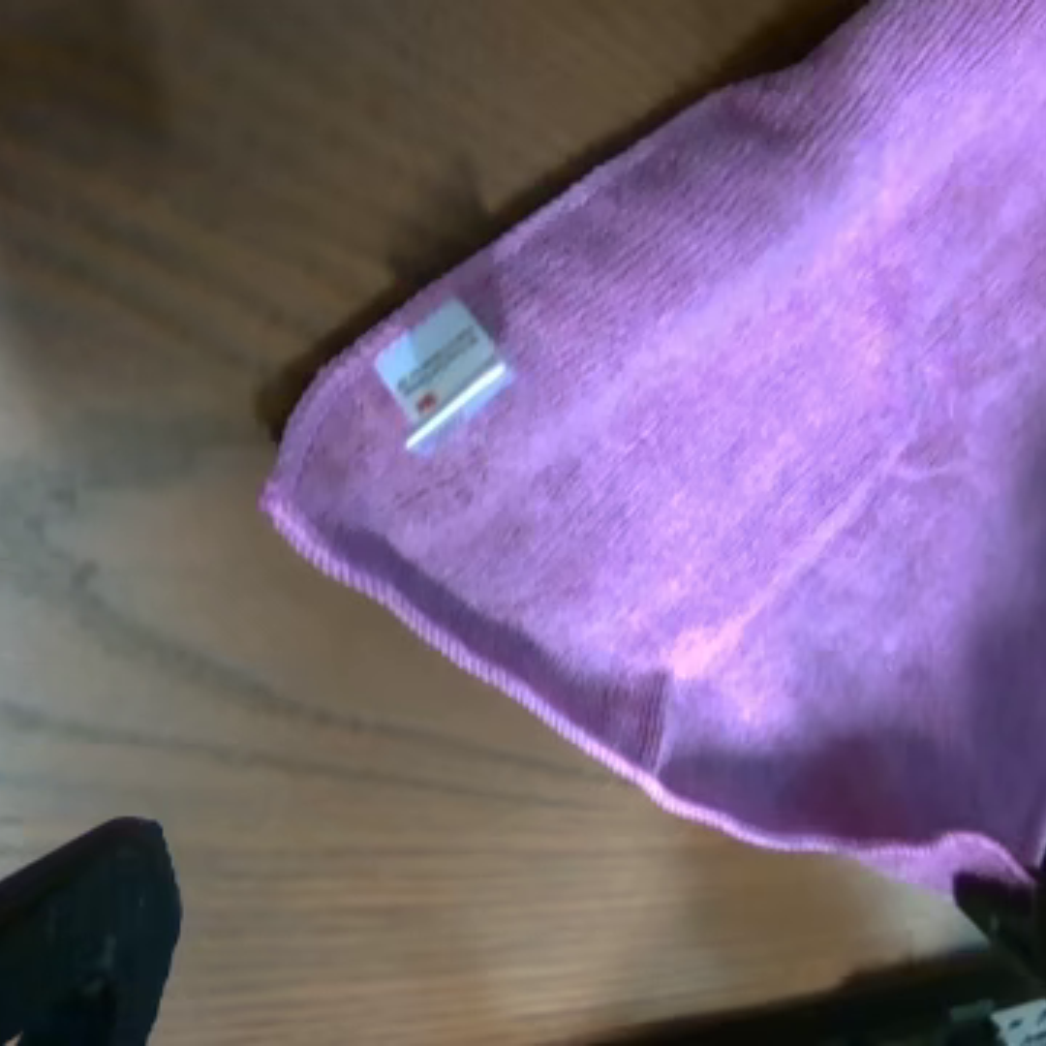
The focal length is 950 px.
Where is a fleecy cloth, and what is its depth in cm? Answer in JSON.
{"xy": [925, 344], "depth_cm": 24.5}
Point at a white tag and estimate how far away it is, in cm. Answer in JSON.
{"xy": [443, 373], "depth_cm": 18.3}
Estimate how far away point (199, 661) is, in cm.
18.8
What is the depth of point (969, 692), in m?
0.329
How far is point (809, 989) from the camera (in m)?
0.417
